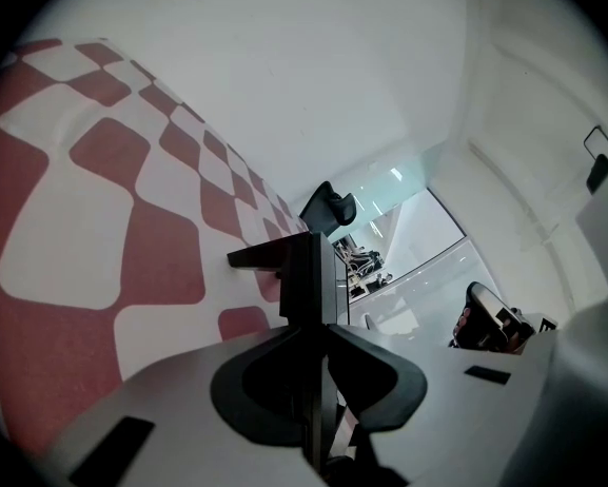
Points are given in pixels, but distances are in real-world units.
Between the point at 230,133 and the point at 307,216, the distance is 65 centimetres.
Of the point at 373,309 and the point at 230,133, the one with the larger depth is the point at 373,309.
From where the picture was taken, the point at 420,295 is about 163 centimetres away.
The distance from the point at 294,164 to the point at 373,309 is 192 centimetres.
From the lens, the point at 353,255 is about 259 centimetres away.
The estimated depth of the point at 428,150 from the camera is 125 centimetres.
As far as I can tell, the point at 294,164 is 105 centimetres from the camera.
